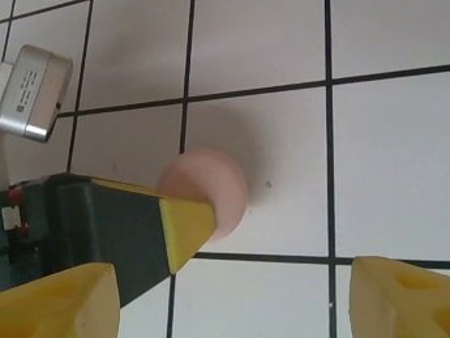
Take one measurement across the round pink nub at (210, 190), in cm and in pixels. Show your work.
Physical size ≈ 4.9 cm
Edges: (176, 158), (241, 218)
Size in pixels = √((241 − 176)² + (218 − 158)²) = 88 px
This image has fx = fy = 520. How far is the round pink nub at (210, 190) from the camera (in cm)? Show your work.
Depth = focal length × physical size / size in pixels = 520 × 4.9 / 88 = 29.0 cm
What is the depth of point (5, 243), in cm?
20.7
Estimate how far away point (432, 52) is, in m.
0.279
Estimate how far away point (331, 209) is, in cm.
28.1
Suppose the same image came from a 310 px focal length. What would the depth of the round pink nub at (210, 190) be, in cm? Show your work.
Depth = focal length × physical size / size in pixels = 310 × 4.9 / 88 = 17.3 cm
